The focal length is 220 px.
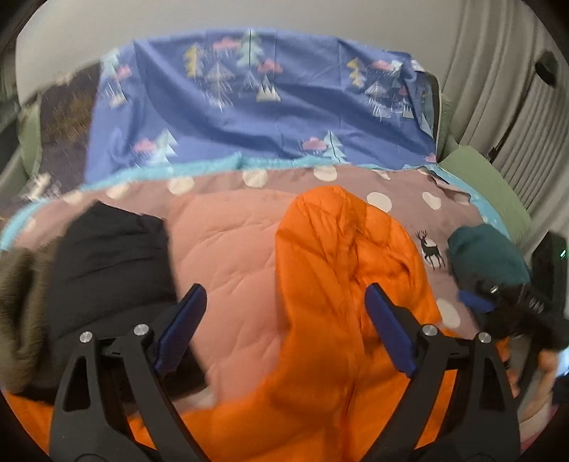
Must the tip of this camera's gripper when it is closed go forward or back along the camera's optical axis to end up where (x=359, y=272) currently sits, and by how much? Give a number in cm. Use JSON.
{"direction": "forward", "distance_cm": 5.6}

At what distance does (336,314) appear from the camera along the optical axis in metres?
0.152

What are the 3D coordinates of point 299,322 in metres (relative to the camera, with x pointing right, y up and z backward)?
(0.009, -0.059, -0.125)

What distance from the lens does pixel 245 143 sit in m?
0.677

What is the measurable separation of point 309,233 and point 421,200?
500mm

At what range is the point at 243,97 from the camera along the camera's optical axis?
64.1 cm

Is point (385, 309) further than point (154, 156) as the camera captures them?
No

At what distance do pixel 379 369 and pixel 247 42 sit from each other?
0.910 metres

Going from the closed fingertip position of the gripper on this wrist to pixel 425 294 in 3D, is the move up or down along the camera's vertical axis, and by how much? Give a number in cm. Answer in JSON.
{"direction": "down", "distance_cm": 4.2}

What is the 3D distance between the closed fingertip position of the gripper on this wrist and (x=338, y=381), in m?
0.096

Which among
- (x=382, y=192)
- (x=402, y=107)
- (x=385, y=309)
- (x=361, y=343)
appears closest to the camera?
(x=385, y=309)

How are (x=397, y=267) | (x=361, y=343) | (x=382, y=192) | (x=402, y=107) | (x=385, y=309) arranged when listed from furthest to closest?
(x=402, y=107) > (x=382, y=192) > (x=397, y=267) > (x=361, y=343) > (x=385, y=309)

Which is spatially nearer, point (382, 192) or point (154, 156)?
point (382, 192)

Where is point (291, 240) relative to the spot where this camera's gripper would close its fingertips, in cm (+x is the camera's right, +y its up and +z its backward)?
(0.6, 2.5, -3.7)

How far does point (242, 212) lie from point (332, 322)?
155 millimetres

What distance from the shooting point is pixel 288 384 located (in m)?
0.115

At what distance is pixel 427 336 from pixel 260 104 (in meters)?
0.768

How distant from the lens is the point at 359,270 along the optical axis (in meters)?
0.188

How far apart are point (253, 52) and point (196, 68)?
20.5 cm

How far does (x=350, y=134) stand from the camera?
739 millimetres

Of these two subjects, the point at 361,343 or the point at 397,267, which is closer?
the point at 361,343

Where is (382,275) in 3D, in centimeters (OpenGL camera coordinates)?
(9.3, -4.6, -18.8)

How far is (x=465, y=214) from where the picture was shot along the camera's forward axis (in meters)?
0.492

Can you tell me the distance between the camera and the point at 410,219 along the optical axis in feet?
1.543

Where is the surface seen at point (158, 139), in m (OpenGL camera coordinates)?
(-0.437, 0.306, -0.622)

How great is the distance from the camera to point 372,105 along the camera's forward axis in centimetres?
70.3

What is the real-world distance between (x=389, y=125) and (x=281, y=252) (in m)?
0.837
